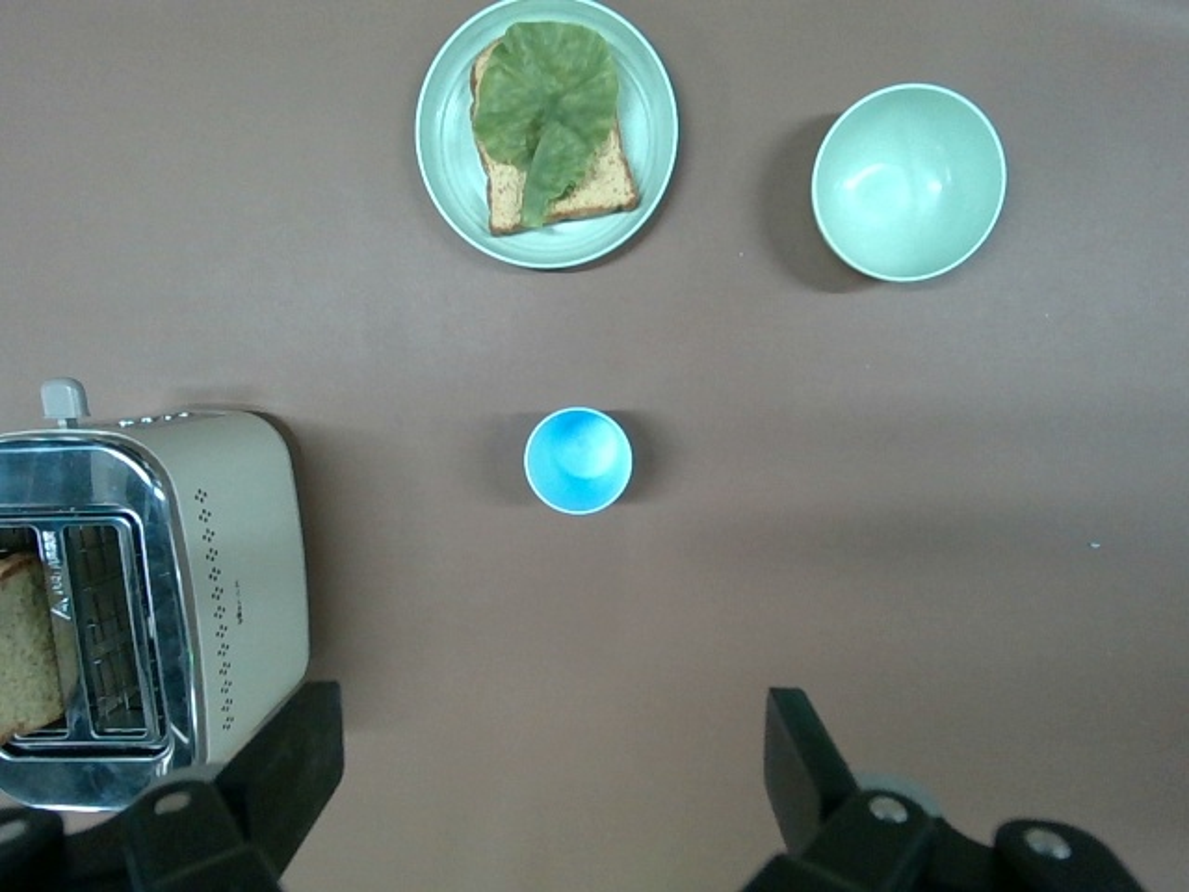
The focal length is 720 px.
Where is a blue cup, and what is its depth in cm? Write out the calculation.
Location: (576, 454)
Edges: (524, 460), (630, 460)
Apparent size = 630 - 524 = 106 px
Actual size: about 8.1 cm
Depth = focal length * actual size / apparent size = 720 * 8.1 / 106 = 55.0 cm
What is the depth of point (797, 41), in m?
0.543
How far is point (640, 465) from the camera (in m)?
0.597
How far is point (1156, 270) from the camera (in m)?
0.556
